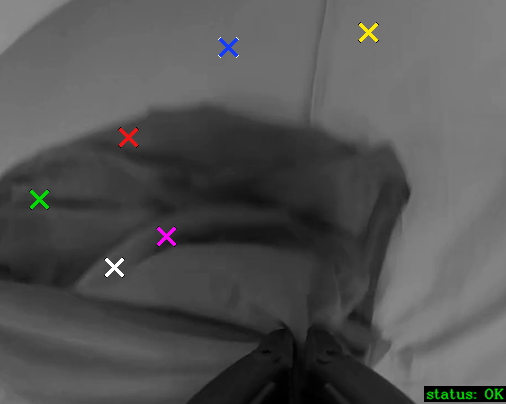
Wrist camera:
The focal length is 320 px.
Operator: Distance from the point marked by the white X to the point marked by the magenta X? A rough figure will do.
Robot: They're about 5 centimetres apart.
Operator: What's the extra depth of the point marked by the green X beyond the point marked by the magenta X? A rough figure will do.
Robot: The point marked by the green X is farther by 8 centimetres.
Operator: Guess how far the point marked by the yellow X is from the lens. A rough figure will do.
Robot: The camera is 24 centimetres from the point marked by the yellow X.
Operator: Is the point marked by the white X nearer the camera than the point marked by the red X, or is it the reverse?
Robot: The point marked by the white X is closer.
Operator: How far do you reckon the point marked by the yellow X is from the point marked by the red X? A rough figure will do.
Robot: I'd say 23 centimetres.
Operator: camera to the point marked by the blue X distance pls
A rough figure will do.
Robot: About 28 centimetres.
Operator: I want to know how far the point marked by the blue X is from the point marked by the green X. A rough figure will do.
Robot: I'd say 24 centimetres.
